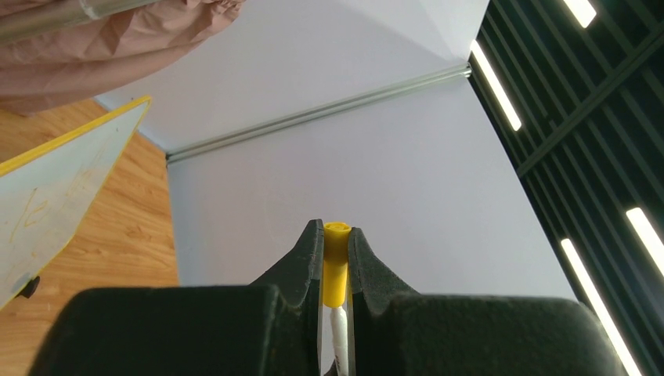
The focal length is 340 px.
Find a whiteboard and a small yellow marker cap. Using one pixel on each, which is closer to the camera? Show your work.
Whiteboard: pixel (54, 178), depth ≈ 28.9 cm
Small yellow marker cap: pixel (337, 230), depth ≈ 13.2 cm
Comparison: 13.2 < 28.9
Answer: small yellow marker cap
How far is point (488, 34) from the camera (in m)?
3.154
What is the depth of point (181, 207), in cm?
97.5
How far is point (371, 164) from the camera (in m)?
0.962
